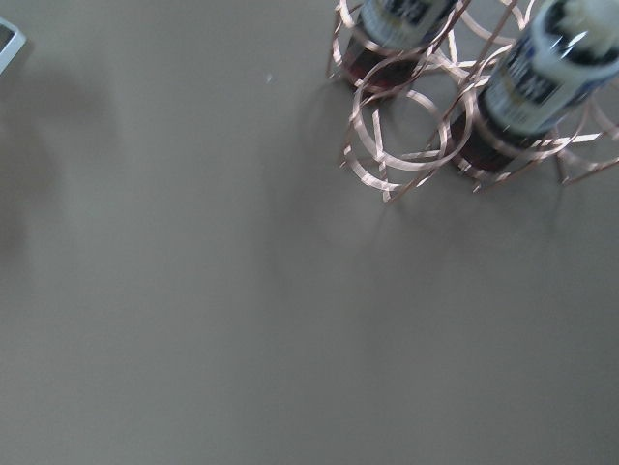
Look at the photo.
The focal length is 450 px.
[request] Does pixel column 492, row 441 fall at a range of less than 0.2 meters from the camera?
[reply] no
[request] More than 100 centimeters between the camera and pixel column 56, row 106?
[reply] no
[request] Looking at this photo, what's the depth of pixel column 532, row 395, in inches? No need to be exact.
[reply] 17 inches
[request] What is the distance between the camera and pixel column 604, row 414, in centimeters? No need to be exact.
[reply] 42 centimeters
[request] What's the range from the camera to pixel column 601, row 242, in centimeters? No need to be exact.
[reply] 45 centimeters
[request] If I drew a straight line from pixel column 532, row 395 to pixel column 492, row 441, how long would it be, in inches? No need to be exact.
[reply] 2 inches
